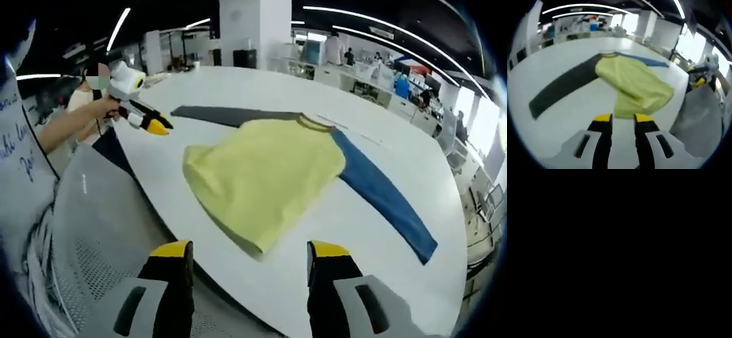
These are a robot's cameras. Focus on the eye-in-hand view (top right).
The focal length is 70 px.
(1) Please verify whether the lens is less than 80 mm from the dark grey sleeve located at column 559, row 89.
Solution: No
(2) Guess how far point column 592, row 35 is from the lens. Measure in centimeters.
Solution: About 185.3 cm
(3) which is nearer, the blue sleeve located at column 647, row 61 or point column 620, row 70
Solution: Point column 620, row 70
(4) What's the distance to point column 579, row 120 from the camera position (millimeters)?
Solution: About 147 mm
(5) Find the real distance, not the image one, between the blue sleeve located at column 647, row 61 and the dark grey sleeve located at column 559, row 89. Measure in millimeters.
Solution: About 542 mm
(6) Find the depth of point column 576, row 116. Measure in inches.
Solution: About 6.0 in
